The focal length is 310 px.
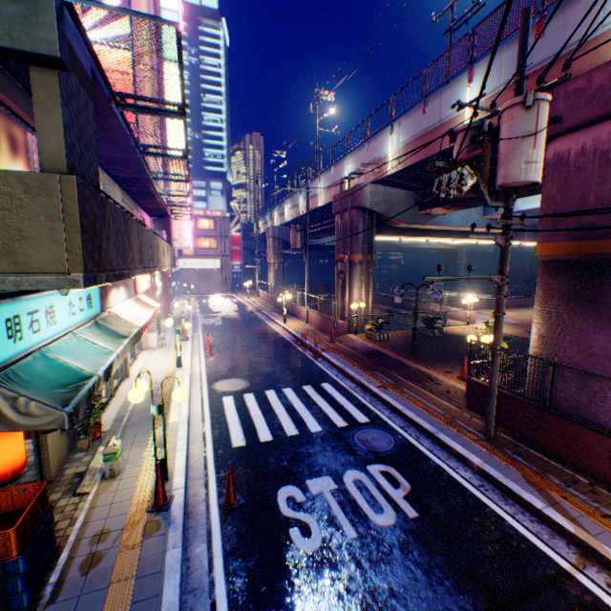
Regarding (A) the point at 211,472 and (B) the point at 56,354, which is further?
(A) the point at 211,472

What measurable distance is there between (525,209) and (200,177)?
228ft

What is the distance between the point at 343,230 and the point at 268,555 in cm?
1820

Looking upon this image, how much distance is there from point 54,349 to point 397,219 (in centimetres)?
1840

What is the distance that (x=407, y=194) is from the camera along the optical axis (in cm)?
1917

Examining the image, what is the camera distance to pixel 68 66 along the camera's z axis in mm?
3252

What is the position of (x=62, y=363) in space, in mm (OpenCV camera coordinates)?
(-3616, 860, 4547)

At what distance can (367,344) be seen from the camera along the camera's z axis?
53.8 ft

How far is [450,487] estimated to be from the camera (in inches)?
256

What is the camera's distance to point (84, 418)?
749 cm

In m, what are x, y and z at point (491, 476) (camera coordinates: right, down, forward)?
(4.01, 3.70, 6.60)

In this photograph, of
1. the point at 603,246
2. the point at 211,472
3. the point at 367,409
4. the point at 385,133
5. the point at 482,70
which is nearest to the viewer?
the point at 211,472

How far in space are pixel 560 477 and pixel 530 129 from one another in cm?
719

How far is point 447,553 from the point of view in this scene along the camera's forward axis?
16.5ft

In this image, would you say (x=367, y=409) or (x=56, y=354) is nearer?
(x=56, y=354)

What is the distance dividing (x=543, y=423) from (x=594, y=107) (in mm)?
7793

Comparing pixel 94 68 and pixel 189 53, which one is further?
pixel 189 53

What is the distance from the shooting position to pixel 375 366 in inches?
535

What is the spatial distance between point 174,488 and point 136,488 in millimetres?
736

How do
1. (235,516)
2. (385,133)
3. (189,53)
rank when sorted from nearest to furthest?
(235,516)
(385,133)
(189,53)

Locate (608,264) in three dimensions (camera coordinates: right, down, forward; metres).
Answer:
(7.36, -0.99, 7.42)

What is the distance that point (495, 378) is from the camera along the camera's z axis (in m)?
7.72

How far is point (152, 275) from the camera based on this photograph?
1569cm
